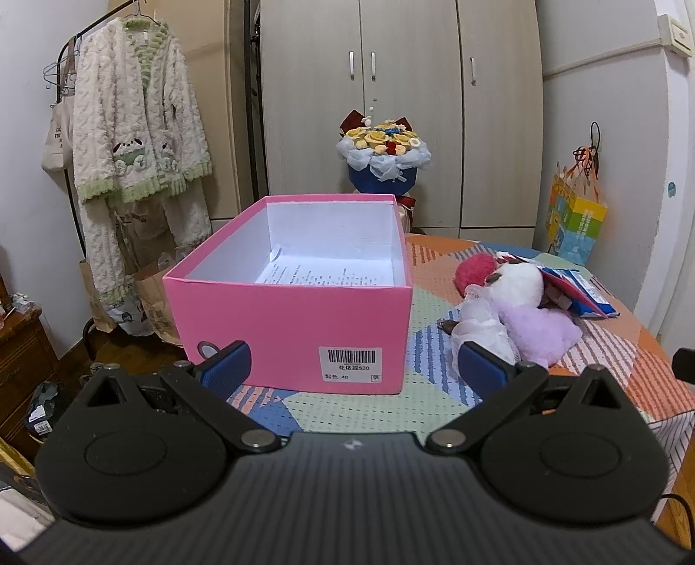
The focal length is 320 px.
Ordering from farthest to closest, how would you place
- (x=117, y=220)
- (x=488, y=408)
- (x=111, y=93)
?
(x=117, y=220) → (x=111, y=93) → (x=488, y=408)

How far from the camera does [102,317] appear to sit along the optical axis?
1178mm

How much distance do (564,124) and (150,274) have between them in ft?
5.401

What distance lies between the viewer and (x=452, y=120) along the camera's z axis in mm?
1017

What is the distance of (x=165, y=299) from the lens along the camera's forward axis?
40.11 inches

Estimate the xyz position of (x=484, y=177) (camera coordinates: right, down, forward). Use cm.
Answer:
(49.4, -33.3, 109.9)

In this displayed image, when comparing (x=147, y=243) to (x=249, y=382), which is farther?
(x=147, y=243)

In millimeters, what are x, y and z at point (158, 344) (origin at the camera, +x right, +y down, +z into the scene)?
(-925, 370, 1332)

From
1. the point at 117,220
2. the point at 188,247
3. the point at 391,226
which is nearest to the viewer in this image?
the point at 391,226

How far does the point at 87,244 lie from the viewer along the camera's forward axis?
0.757 meters

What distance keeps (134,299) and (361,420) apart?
3.939 ft

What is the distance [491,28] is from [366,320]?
1212mm

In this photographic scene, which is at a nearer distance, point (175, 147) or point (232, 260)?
point (232, 260)

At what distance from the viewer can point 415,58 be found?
930 millimetres

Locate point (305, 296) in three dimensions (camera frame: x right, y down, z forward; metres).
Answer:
(-0.032, 0.020, 0.225)

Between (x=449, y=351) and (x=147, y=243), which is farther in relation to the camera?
(x=147, y=243)

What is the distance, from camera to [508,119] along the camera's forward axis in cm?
100.3

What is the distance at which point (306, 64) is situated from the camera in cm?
94.2

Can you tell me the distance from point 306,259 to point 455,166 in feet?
2.632

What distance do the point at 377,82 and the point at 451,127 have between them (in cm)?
30.2

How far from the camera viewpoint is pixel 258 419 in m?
0.241

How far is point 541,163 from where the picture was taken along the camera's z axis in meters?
1.066

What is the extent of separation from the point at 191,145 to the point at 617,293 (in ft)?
4.734
